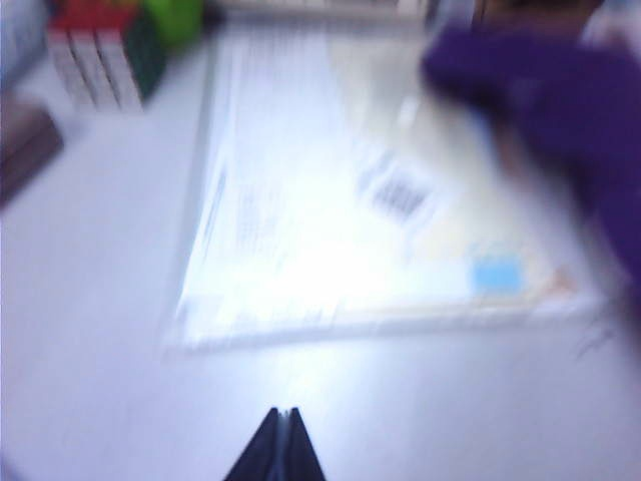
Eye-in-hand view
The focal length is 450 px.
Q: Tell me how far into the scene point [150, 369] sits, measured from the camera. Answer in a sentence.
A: The distance between the lens and point [150, 369] is 8.5 in.
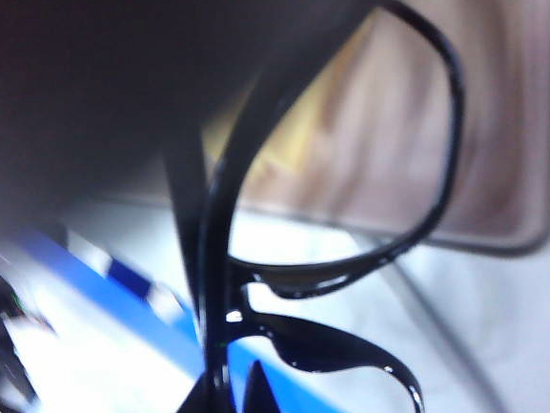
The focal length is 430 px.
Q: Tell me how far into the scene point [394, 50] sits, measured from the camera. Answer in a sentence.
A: The distance between the lens and point [394, 50] is 3.4 in.
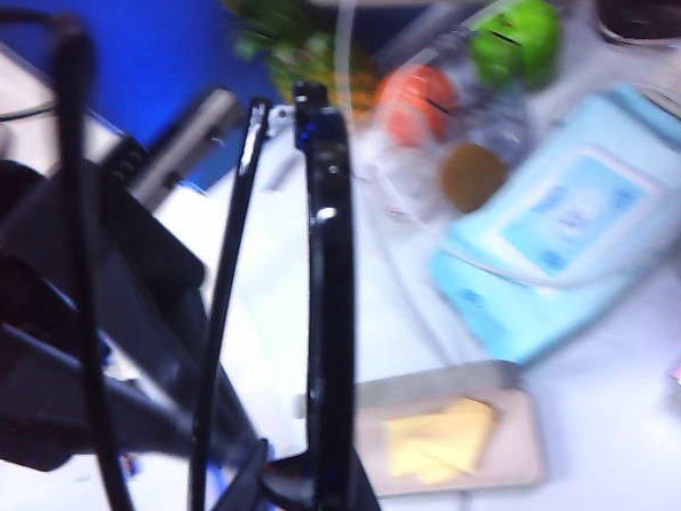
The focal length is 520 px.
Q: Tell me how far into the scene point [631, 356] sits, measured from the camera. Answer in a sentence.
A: The distance between the lens and point [631, 356] is 14.4 in.
